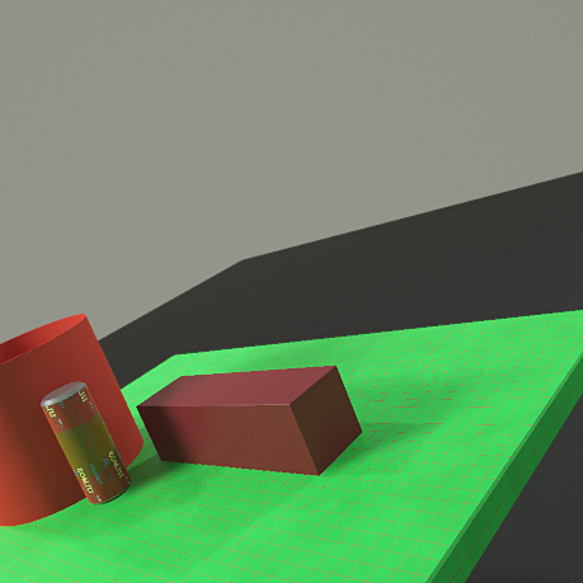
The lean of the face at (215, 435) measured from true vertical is 0 degrees.
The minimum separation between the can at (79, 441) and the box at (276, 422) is 4 cm.
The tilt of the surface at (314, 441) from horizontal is 90 degrees.
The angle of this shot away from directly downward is 78 degrees.
